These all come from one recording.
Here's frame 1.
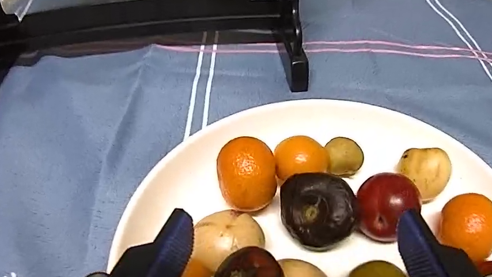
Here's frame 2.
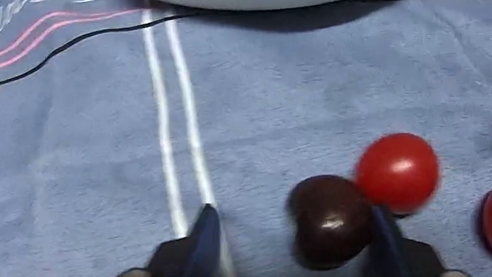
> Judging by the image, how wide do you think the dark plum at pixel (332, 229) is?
26 mm
